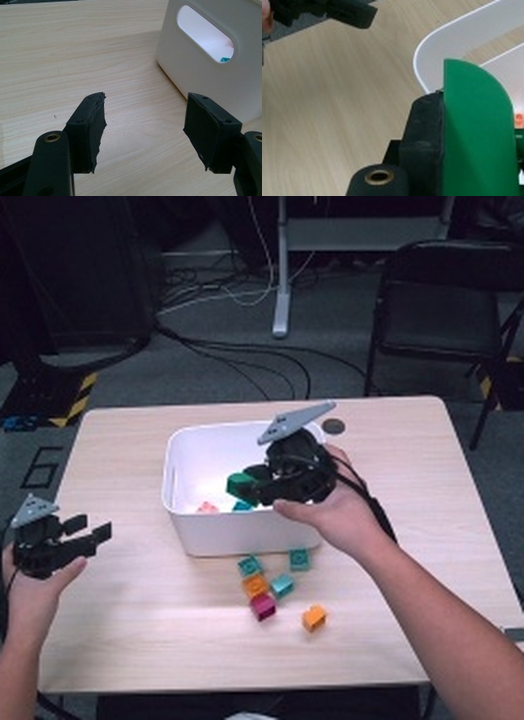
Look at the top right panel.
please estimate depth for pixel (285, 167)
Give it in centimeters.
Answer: About 38.4 cm.
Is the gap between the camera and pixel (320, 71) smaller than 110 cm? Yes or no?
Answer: Yes.
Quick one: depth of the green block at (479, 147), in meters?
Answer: Maybe 0.089 m.
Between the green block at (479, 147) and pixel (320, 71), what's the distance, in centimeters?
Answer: Looks like 38.7 cm.
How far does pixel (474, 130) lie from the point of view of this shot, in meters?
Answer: I'd say 0.092 m.
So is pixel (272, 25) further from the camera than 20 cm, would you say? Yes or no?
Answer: Yes.
